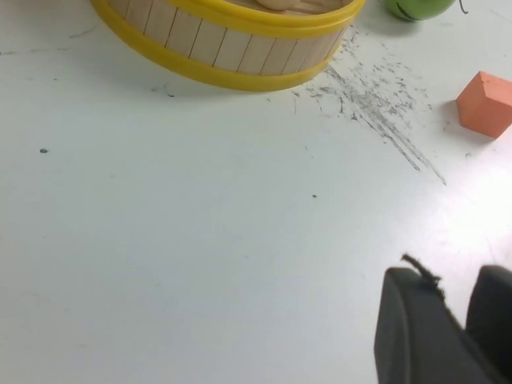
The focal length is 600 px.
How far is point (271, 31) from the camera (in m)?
0.415
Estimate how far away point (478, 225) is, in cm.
44.0
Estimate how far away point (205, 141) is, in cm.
40.9
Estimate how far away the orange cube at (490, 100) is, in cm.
48.6
